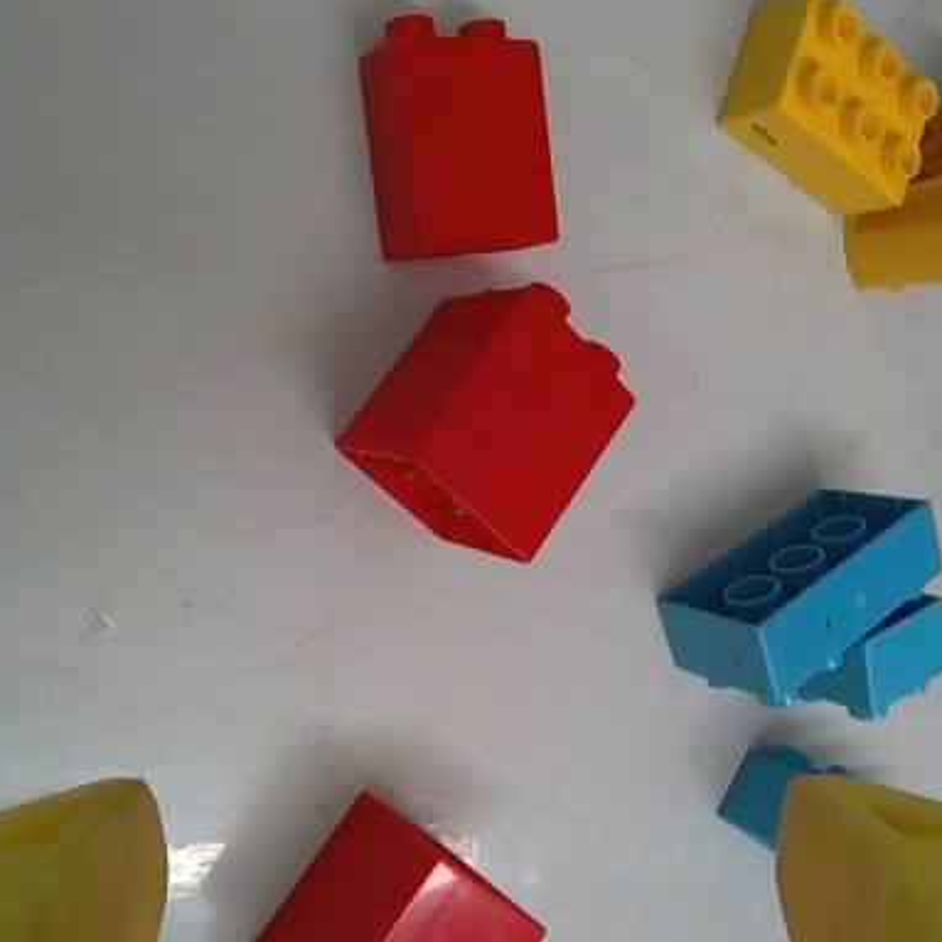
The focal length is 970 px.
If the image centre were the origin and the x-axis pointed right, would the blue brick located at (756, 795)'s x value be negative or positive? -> positive
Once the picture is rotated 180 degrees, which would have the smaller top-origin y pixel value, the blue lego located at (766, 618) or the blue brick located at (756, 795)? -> the blue brick
